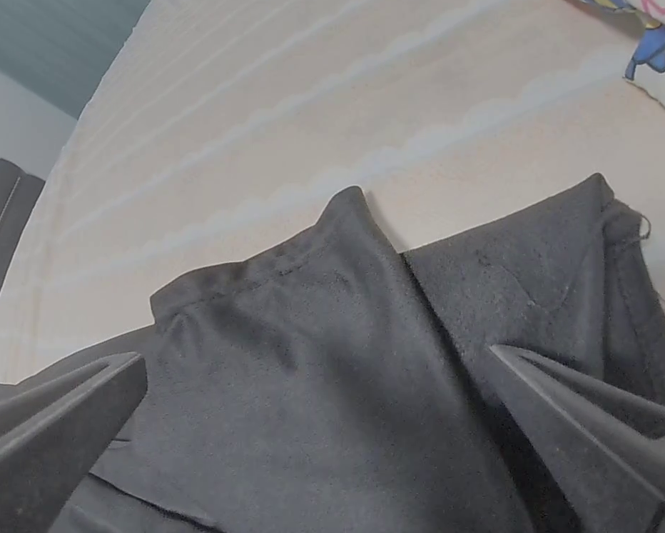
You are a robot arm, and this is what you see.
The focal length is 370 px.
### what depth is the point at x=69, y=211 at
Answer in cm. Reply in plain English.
The point at x=69, y=211 appears at a camera distance of 46.6 cm.

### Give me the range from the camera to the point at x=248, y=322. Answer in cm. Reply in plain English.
Measured from the camera, the point at x=248, y=322 is 17.9 cm away.

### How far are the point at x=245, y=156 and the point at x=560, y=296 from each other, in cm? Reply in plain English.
Taking depth into account, the point at x=245, y=156 and the point at x=560, y=296 are 20.6 cm apart.

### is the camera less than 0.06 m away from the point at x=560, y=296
no

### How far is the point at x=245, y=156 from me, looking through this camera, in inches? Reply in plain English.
The range from the camera to the point at x=245, y=156 is 9.5 in.

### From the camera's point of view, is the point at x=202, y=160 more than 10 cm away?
yes

